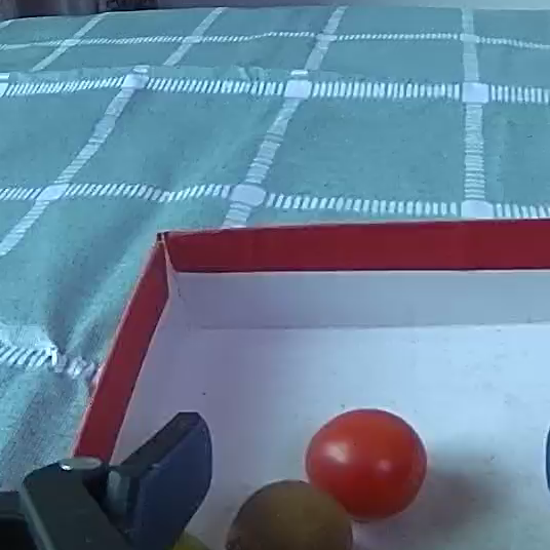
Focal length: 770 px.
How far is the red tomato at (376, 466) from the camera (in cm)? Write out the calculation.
Real span ≈ 2.6 cm
Edges: (325, 425), (414, 497)
Span in the image = √((414 − 325)² + (497 − 425)²) = 114 px
Depth = focal length × real span / span in the image = 770 × 2.6 / 114 = 17.6 cm
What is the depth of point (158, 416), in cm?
19.5
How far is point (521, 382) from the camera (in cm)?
20.9
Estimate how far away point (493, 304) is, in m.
0.23
